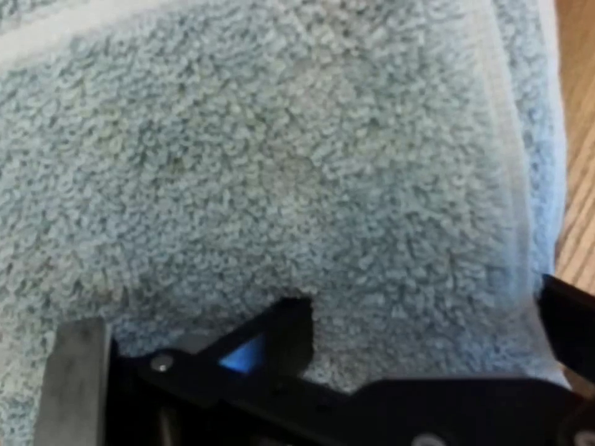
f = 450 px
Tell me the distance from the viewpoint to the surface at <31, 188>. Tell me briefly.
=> Its depth is about 0.126m.
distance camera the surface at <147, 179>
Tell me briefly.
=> Maybe 0.126m.
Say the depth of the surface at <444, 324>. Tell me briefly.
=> The surface at <444, 324> sits about 0.132m away.
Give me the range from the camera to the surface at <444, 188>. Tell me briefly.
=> Around 0.122m.
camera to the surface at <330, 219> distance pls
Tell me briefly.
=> It's about 0.128m away.
